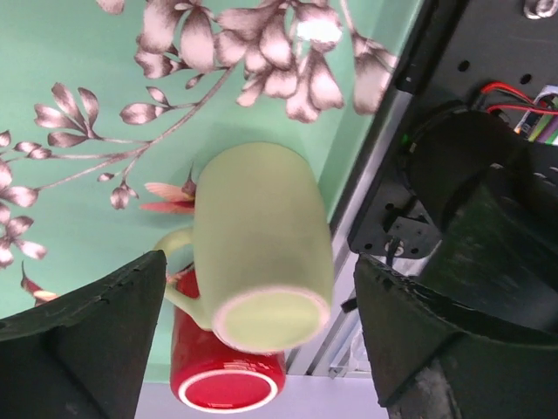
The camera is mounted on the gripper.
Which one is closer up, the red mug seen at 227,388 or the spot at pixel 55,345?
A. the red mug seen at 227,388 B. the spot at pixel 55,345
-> B
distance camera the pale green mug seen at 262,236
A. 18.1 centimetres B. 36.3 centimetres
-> A
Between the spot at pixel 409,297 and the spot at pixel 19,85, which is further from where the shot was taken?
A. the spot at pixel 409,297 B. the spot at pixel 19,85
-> B
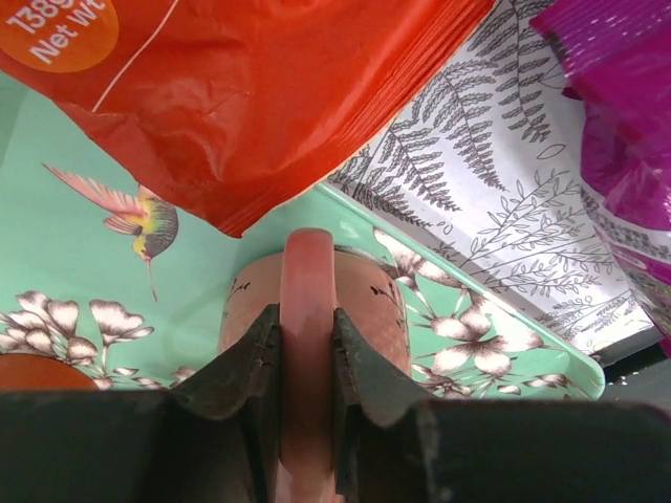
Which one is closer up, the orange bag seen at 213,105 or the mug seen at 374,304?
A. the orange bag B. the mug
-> A
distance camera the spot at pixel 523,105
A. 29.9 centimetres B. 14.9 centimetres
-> B
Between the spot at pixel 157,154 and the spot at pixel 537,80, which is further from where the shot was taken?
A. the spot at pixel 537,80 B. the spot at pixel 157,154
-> A
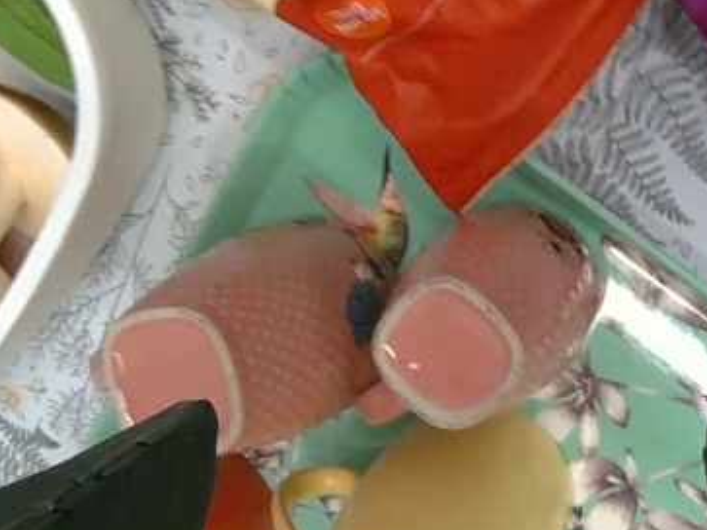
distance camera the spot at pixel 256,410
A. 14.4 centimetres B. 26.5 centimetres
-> B
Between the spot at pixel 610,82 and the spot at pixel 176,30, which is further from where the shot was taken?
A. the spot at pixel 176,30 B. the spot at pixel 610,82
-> A
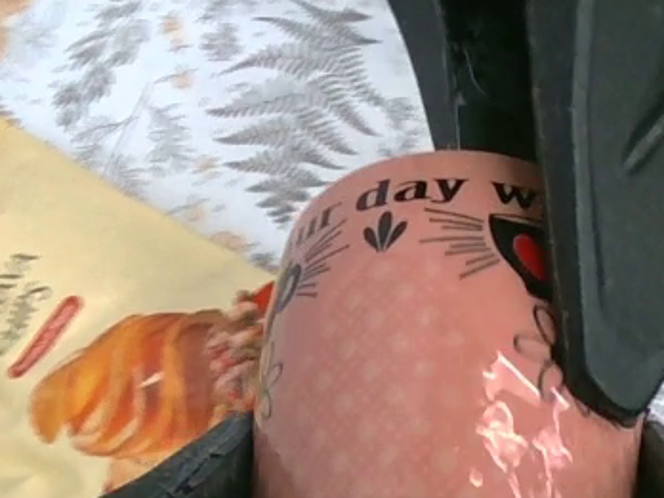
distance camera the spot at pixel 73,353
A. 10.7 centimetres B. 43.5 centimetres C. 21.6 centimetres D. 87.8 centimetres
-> B
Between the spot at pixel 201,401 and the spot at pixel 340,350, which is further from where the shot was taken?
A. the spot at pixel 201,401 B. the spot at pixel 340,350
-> A
